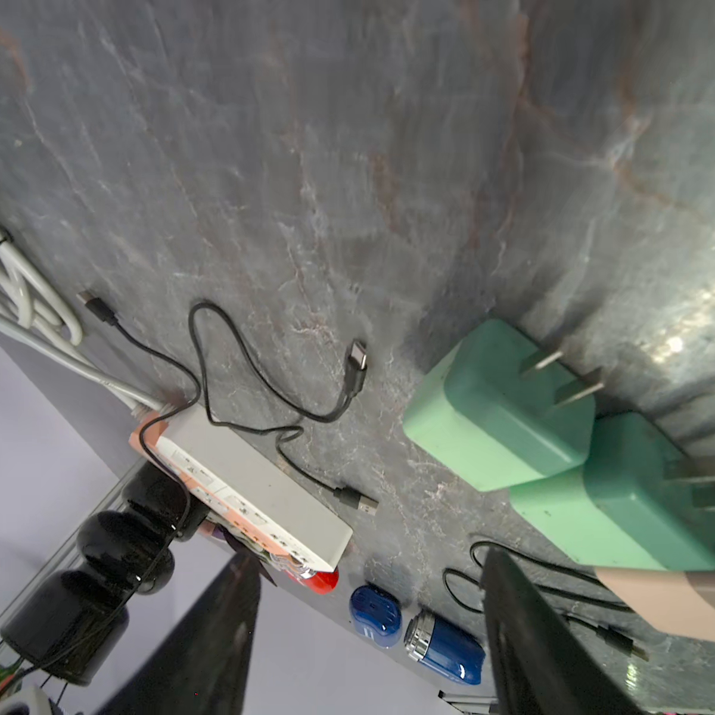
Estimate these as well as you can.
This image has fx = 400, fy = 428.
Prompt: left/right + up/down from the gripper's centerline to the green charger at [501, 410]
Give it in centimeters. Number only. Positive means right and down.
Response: [3.6, -2.5]

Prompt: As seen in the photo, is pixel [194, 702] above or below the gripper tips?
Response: below

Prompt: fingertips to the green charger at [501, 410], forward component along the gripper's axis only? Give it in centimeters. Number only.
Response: 2.8

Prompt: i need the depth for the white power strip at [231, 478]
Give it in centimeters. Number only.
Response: 28.3

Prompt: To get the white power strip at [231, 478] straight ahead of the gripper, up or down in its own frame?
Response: down

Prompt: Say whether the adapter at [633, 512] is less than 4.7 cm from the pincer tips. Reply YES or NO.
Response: NO

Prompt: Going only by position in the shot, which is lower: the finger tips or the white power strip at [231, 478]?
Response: the finger tips

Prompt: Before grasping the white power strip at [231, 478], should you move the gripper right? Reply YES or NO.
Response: NO

